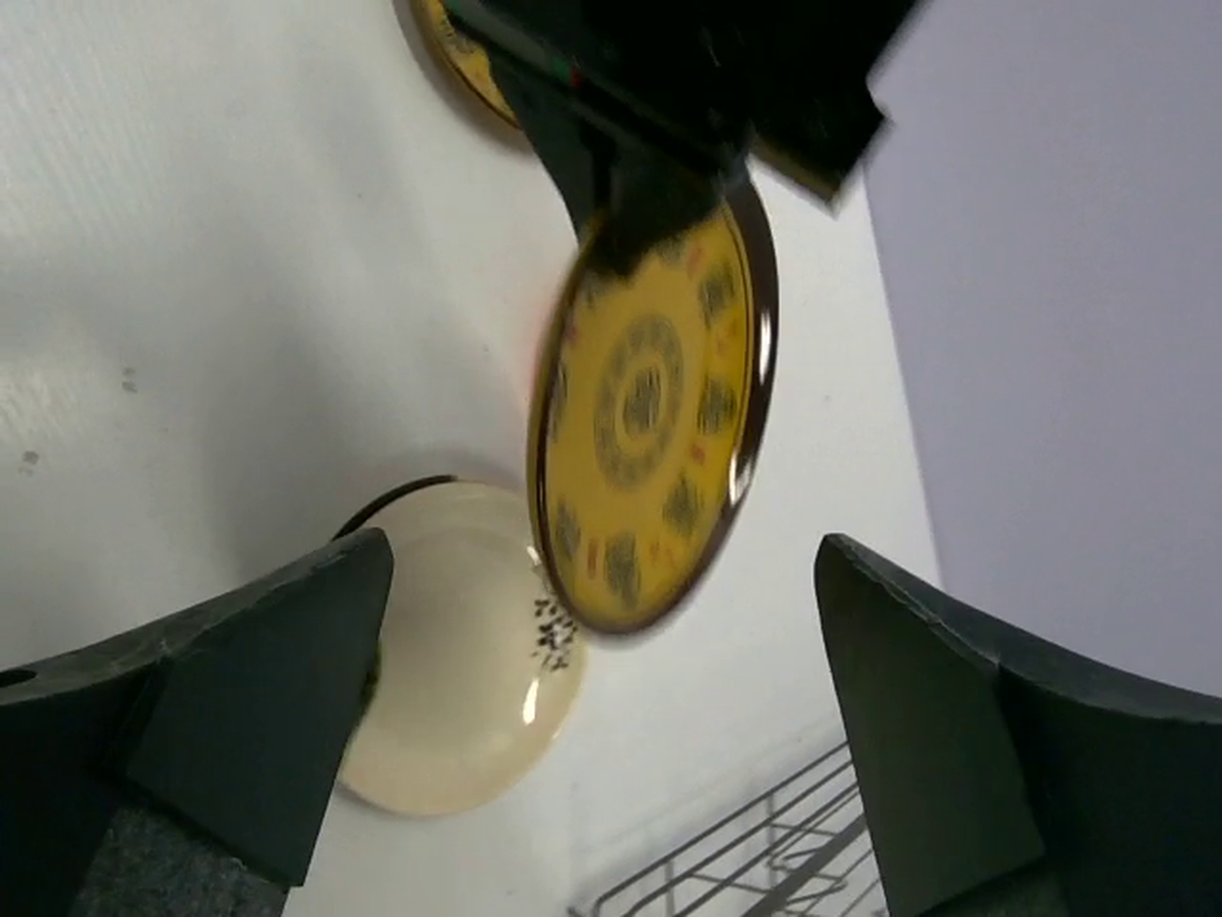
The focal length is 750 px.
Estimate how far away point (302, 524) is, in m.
0.316
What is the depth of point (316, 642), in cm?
11.6
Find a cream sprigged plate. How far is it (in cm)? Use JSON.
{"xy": [482, 667], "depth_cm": 37.8}
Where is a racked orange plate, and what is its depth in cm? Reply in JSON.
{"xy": [655, 363], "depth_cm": 26.0}
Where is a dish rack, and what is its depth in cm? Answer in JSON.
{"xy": [791, 851], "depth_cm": 57.5}
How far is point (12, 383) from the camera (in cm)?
24.8
